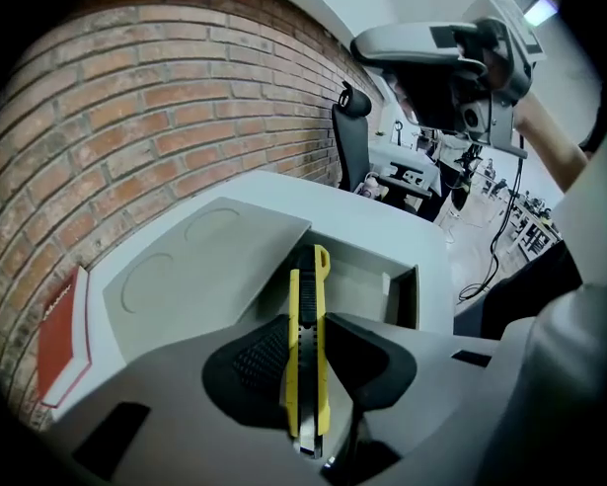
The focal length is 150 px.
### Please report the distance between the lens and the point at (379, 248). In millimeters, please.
about 221 mm

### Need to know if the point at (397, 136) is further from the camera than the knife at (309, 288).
yes

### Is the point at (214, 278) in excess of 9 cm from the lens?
yes

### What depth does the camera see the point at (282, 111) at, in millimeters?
about 460 mm

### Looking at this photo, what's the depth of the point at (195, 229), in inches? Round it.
about 7 in

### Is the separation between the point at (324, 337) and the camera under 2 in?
no

